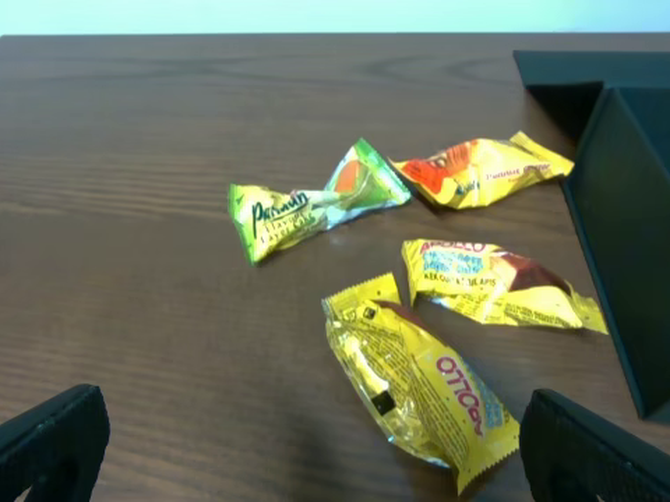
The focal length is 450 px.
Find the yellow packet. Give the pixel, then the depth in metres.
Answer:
[419,391], 0.209 metres

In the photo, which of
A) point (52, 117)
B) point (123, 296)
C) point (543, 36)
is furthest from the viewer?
point (543, 36)

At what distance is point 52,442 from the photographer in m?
0.074

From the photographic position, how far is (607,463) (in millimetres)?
71

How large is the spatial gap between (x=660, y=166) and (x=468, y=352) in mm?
133

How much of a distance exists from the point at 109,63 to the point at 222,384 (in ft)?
1.533

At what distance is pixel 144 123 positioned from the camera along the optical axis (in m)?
0.430

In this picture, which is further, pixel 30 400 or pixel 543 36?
pixel 543 36

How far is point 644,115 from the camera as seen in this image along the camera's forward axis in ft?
0.952

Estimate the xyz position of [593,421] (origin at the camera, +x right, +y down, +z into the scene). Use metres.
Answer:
(0.044, 0.029, 0.079)

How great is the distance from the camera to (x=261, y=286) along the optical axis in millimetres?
288

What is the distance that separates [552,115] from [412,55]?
17.4 cm

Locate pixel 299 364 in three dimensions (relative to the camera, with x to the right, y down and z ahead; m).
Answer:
(-0.020, 0.063, 0.250)

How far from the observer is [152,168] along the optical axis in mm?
379

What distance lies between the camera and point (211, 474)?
210 mm

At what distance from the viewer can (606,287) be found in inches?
10.78

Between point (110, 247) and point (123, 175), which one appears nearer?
point (110, 247)

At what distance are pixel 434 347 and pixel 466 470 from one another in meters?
0.054
